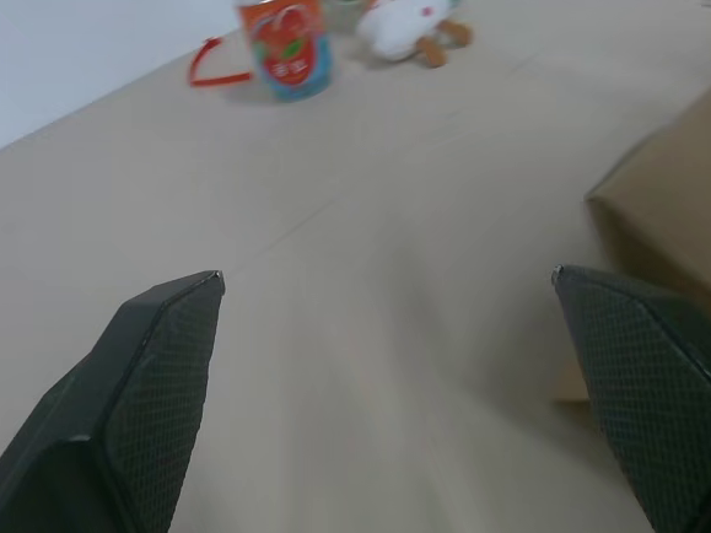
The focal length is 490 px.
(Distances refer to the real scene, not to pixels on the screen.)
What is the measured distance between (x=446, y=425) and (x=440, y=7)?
0.347 metres

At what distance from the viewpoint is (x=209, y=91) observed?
466 mm

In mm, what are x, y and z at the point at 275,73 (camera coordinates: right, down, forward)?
(-66, -161, 401)

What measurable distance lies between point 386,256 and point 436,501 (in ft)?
0.392

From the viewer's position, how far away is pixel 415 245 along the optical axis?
0.245m

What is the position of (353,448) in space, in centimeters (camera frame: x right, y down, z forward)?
(-0.1, 6.5, 17.5)

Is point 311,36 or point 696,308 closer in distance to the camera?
point 696,308

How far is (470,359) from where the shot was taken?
0.190 meters

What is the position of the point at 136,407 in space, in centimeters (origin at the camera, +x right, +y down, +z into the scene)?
(-2.8, 1.8, 6.1)

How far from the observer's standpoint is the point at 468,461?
16.2 centimetres

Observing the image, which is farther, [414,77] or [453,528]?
[414,77]

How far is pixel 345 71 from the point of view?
0.417 metres

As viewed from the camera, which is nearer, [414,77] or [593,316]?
[593,316]

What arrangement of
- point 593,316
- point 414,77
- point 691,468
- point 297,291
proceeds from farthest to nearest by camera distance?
point 414,77 → point 297,291 → point 593,316 → point 691,468

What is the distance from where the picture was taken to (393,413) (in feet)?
0.596

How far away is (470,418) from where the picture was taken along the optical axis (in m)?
0.173

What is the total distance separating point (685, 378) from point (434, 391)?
125mm

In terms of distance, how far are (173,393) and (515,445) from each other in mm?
127

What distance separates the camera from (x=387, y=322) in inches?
8.40

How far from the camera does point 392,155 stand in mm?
309

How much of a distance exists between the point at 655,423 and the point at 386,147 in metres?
0.266

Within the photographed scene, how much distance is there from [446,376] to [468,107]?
0.209 meters

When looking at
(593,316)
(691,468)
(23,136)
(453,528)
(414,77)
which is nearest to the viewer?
(691,468)
